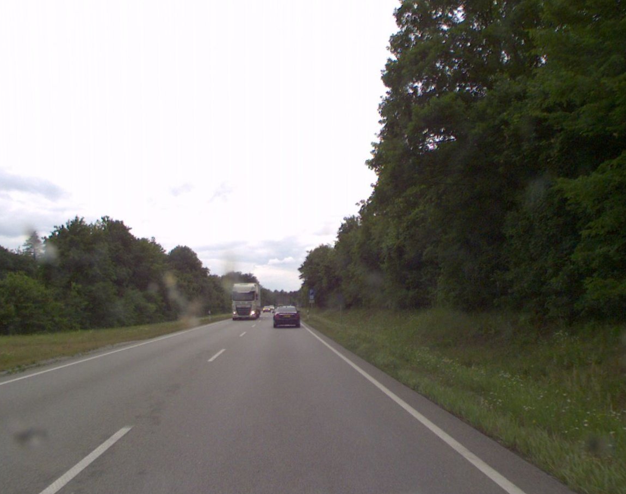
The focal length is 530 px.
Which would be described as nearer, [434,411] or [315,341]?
[434,411]

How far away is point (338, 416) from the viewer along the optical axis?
6.99 metres

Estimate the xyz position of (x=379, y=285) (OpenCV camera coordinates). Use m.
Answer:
(4.55, 2.86, 38.60)

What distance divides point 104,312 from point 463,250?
42935 mm

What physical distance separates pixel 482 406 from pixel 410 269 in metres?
23.5

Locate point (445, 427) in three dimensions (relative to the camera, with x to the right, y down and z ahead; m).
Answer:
(1.56, 2.16, 6.32)

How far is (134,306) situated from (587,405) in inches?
2307

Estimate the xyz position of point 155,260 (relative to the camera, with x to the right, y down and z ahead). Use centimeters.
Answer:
(-2191, 196, 7086)

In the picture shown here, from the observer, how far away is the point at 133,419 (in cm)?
672

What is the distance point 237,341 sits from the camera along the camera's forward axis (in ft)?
72.5

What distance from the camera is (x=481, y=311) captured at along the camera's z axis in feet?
65.1

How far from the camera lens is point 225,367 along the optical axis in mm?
12656

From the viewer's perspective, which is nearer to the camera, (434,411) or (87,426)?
(87,426)

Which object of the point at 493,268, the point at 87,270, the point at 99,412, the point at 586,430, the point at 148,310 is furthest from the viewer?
the point at 148,310

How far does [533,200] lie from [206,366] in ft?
29.5

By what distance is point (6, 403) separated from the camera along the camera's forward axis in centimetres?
786

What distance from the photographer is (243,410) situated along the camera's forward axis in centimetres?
731

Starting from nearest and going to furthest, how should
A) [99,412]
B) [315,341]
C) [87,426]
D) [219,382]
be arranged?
[87,426] → [99,412] → [219,382] → [315,341]

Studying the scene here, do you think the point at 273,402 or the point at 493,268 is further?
the point at 493,268

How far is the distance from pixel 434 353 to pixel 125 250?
60.2 metres

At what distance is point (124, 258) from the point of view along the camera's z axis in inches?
2570

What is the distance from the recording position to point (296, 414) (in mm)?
7122

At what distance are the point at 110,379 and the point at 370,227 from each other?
29047 mm
